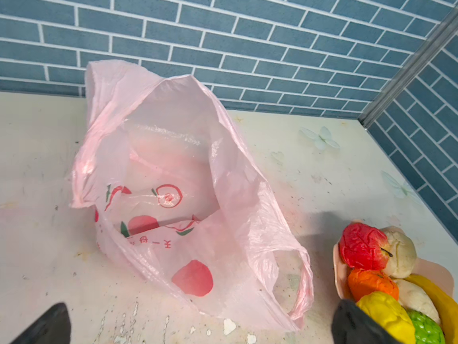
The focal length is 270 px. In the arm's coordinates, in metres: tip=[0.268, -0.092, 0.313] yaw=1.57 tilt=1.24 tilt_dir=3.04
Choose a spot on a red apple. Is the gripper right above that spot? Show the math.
Red apple: at (365, 248)
Where the gripper would land: below the image
Error right in the image ≈ 0.339 m
Error up in the image ≈ 0.162 m
Image right, in the arm's axes = (cos(yaw), sin(yaw)) = (cos(1.57), sin(1.57)) = (0.001, 1.000)
Image up, in the arm's axes = (-sin(yaw), cos(yaw)) = (-1.000, 0.001)
Move = error right × image right + error up × image up = 0.339 × (0.001, 1.000) + 0.162 × (-1.000, 0.001) = (-0.162, 0.339) m
New position = tip + move = (0.268, -0.092) + (-0.162, 0.339) = (0.106, 0.247) m
Distance to move = √((-0.162)² + 0.339²) = 0.376 m
Lined up (within 0.02 m)? 0.376 ≥ 0.02, so no
